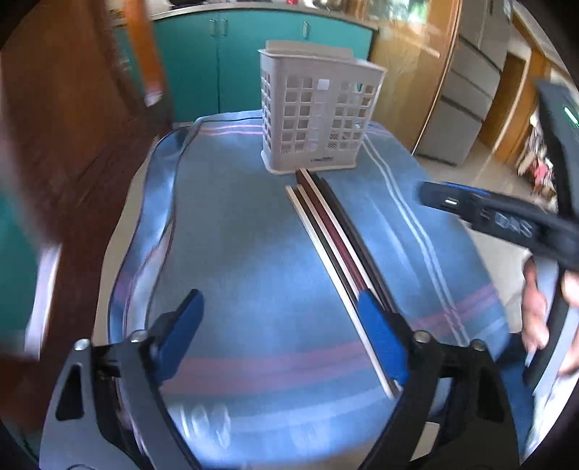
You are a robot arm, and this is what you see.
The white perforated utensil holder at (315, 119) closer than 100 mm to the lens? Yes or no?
no
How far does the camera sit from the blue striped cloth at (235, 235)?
203 mm
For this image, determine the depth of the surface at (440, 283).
182 mm
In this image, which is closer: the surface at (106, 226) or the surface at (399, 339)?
the surface at (399, 339)
